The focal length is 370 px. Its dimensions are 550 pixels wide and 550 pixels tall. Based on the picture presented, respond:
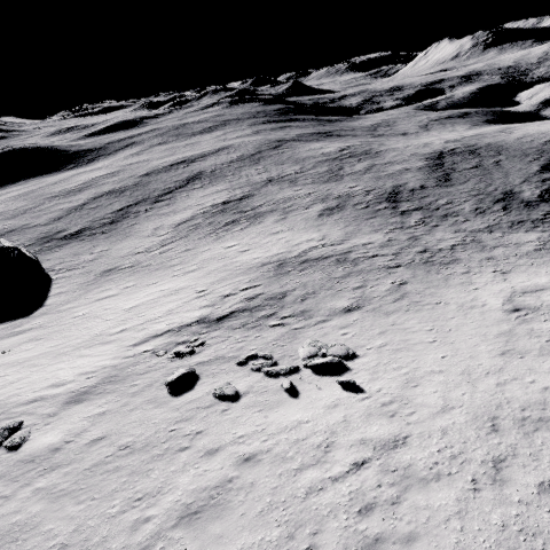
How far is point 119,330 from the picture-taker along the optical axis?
72.8 ft

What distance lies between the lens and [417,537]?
6.91 meters

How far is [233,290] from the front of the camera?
24.7 meters

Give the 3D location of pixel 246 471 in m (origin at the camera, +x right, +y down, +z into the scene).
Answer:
(-0.68, 5.07, 9.49)

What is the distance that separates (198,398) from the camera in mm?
13517

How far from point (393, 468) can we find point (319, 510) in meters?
2.08

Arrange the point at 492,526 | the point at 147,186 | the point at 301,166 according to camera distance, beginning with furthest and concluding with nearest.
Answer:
the point at 147,186, the point at 301,166, the point at 492,526

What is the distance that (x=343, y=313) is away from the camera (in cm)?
1918

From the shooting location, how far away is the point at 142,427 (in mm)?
12278

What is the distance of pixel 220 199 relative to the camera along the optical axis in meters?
55.3

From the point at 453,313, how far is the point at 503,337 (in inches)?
124

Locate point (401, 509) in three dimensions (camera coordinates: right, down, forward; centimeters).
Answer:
(273, 503, 755)

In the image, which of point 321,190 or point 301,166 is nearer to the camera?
point 321,190

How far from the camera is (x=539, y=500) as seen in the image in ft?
23.3

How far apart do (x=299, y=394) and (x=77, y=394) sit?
29.8 ft

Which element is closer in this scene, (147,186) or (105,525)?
(105,525)

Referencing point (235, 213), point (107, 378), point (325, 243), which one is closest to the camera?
point (107, 378)

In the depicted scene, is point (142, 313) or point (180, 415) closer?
point (180, 415)

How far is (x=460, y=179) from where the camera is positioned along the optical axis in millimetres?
42399

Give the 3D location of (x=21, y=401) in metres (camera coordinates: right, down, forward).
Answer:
(-9.93, 5.02, 15.55)

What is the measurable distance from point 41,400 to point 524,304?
2193 centimetres

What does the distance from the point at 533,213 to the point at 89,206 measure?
68.2 m

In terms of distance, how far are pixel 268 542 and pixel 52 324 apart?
2481 centimetres
